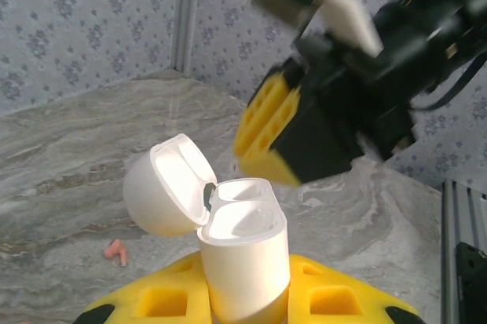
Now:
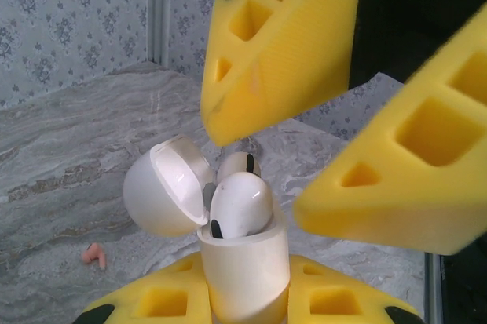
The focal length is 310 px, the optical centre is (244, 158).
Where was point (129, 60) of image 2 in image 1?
[152, 66]
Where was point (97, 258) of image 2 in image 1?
[118, 254]
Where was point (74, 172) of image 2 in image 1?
[98, 171]
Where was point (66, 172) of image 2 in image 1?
[91, 170]
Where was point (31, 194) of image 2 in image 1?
[58, 189]
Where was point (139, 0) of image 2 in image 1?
[166, 10]
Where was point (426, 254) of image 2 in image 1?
[443, 273]
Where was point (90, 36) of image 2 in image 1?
[119, 42]
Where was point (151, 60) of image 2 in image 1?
[174, 68]
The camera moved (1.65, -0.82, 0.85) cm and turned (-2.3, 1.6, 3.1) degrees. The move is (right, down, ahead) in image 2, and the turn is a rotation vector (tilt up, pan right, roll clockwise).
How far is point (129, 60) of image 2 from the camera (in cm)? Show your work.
Match in image 1: (152, 66)
Lens distortion: small
With the camera's turn undone = (152, 66) rotated by (2.3, -1.6, -3.1) degrees = (136, 57)
Shift in x = 136 - 129 = 7 px, too small to triangulate
Depth by eye ≈ 78.2 cm
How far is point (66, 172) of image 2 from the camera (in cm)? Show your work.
Match in image 1: (91, 170)
Lens distortion: small
With the camera's turn undone = (91, 170) rotated by (2.3, -1.6, -3.1) degrees = (81, 166)
Shift in x = 81 - 66 = 15 px
Pixels from centre = 81 - 244 = -163 px
Depth = (focal length · move right - pixels from centre · move ahead) / shift = (310 · 1.65 - (-163) · 0.85) / 15 = (511.5 - (-138.55)) / 15 = 650.05 / 15 = 43.3 cm
